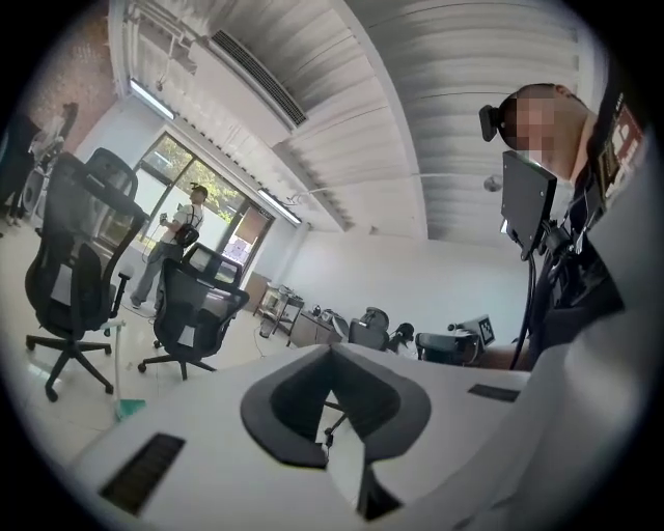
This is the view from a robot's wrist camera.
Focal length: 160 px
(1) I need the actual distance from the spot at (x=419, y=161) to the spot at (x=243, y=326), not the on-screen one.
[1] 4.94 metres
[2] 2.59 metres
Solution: 1
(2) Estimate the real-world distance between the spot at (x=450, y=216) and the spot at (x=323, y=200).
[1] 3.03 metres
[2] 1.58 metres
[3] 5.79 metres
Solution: 1
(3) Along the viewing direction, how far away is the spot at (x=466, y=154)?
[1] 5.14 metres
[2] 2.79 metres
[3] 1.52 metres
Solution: 3
